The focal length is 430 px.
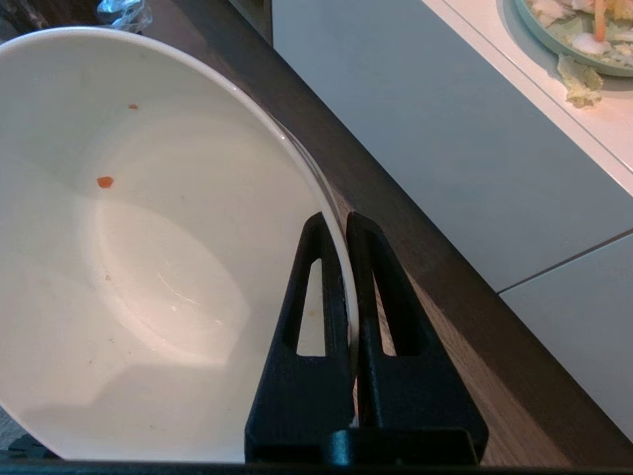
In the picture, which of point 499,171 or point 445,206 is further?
point 445,206

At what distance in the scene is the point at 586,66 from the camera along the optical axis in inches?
15.36

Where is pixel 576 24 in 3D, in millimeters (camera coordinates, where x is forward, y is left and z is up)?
(416, -251, 206)

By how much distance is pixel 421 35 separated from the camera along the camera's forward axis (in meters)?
0.461

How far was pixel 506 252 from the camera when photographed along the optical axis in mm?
562

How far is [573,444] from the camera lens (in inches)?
27.00

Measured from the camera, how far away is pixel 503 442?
2.232 ft

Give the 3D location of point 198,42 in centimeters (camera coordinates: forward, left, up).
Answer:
(91.7, 25.8, 42.1)

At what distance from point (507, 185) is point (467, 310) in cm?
32.4

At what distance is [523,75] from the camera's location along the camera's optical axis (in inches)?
16.05

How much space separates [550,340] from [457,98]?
1.188 feet

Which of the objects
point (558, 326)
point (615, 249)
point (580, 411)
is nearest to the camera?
point (615, 249)

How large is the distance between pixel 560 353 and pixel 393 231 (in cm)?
32.7

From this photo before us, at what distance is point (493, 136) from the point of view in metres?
0.462

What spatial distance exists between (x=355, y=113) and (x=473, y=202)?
0.785 ft

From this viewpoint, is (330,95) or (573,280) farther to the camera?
(330,95)

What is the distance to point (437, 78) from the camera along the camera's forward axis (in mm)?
481
